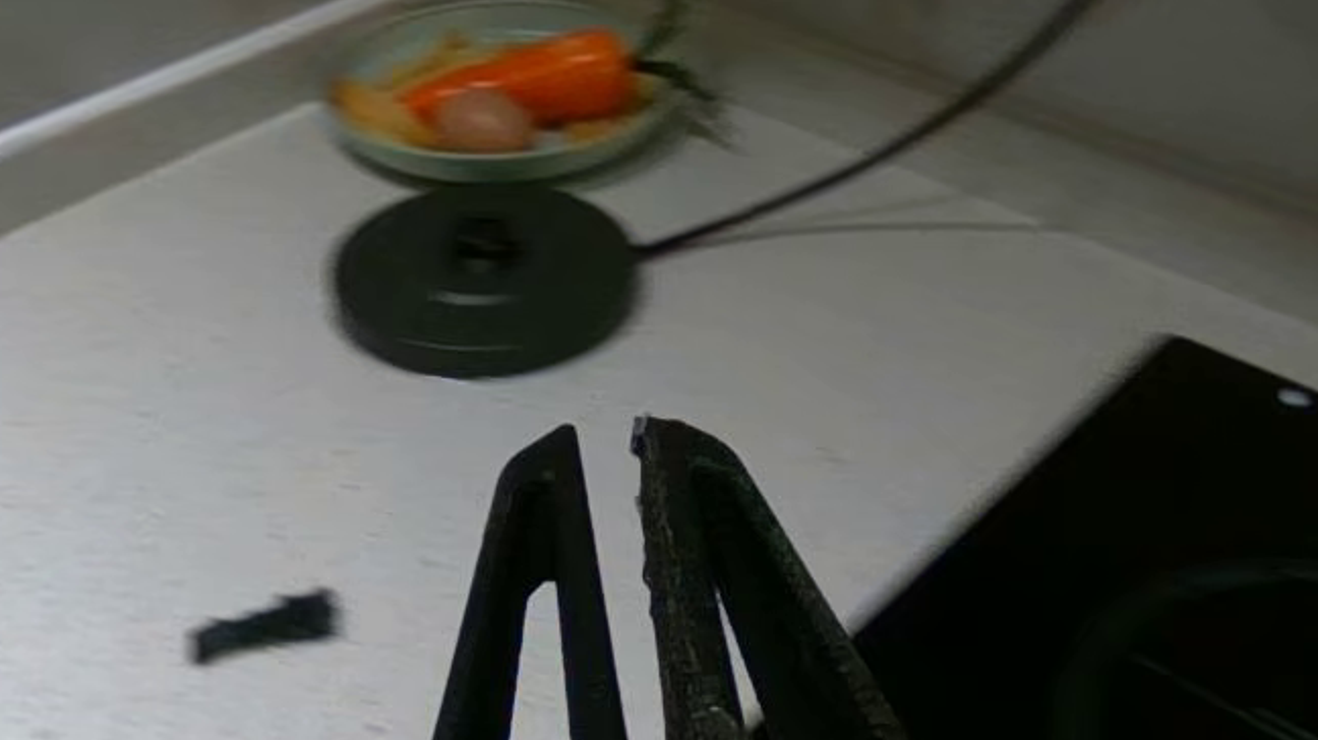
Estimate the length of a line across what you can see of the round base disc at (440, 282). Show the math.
Actual size ≈ 13.6 cm
Edge pixels: (334, 282), (635, 282)
Apparent size = 635 − 334 = 301 px
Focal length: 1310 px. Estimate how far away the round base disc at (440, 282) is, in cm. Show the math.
Depth = focal length × actual size / apparent size = 1310 × 13.6 / 301 = 59.2 cm
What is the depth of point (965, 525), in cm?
47.4
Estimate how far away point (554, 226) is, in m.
0.610
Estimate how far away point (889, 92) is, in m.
0.681
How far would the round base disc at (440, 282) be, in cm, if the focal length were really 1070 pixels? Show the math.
Depth = focal length × actual size / apparent size = 1070 × 13.6 / 301 = 48.3 cm
